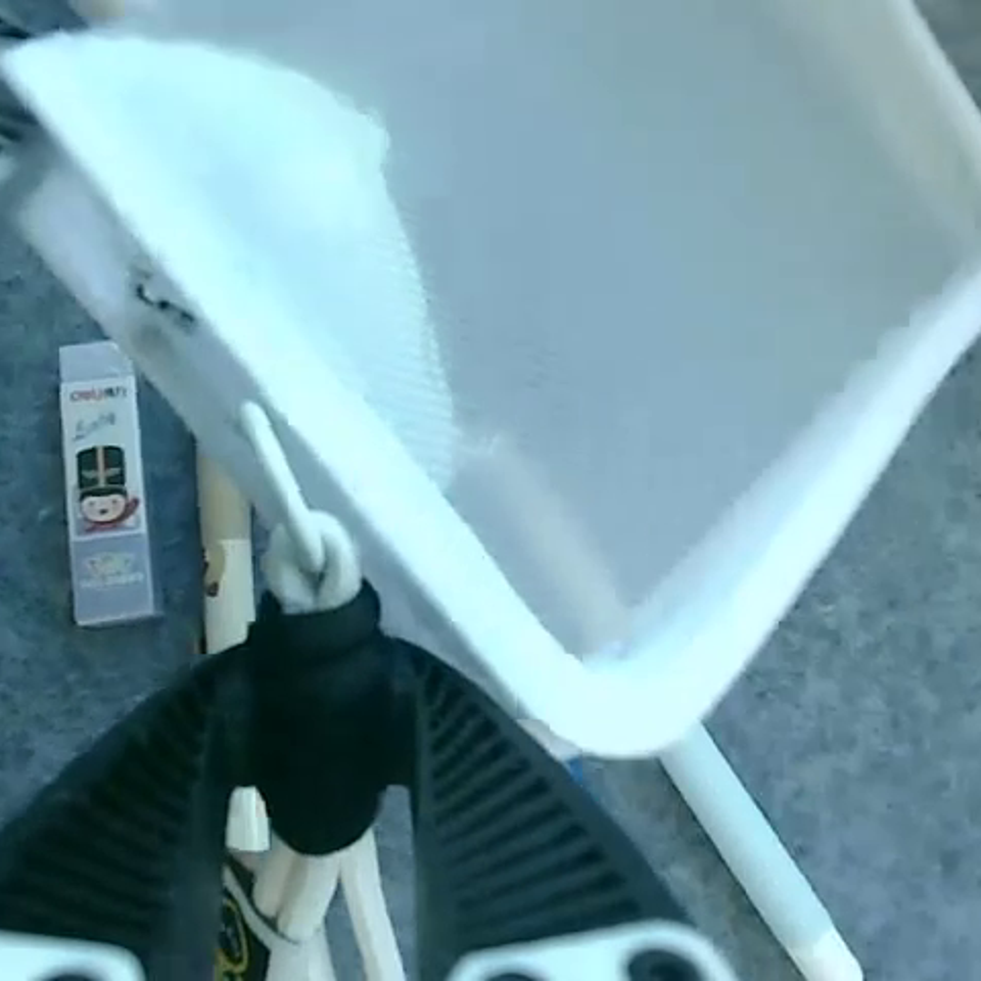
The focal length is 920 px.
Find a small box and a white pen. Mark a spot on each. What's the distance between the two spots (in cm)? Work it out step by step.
Small box: at (107, 511), depth ≈ 19.7 cm
White pen: at (744, 843), depth ≈ 19.4 cm
Gap in the image plane ≈ 15.1 cm
Depth gap = 19.7 - 19.4 = 0.3 cm
Distance = sqrt(gap in the image plane^2 + depth gap^2) = sqrt(15.1^2 + 0.3^2) = 15.1 cm
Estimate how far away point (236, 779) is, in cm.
10.9
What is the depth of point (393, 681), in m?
0.114
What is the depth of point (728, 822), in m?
0.195
